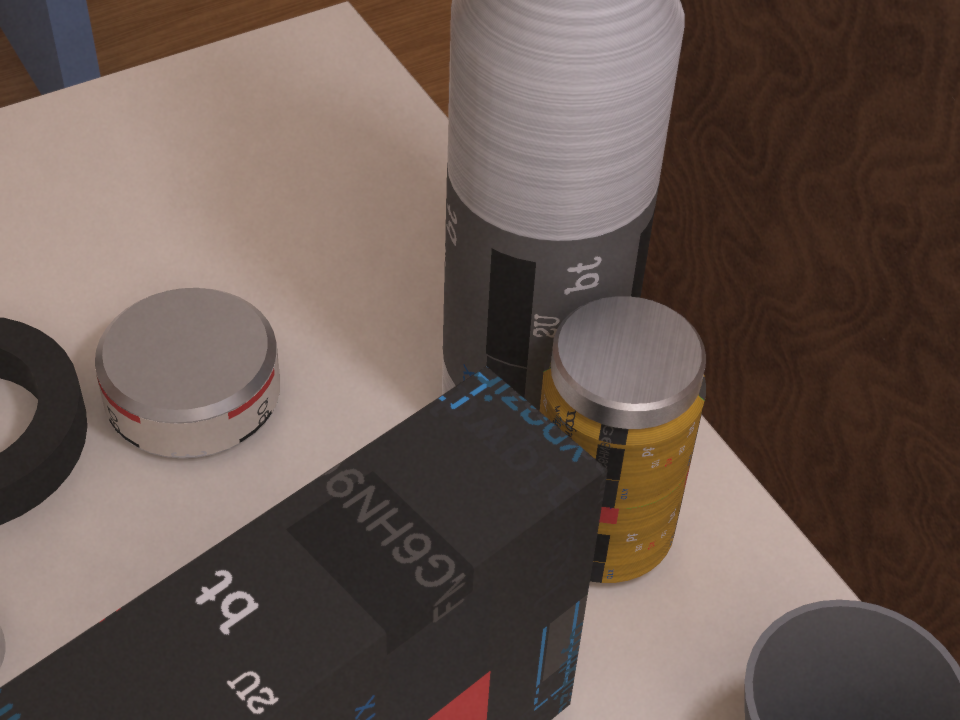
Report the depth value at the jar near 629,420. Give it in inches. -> 23.5
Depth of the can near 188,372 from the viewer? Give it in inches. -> 28.1
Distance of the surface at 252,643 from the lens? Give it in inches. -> 18.6
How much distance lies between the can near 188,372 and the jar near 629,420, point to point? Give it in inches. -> 8.9
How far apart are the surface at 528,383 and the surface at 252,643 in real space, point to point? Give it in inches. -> 9.2
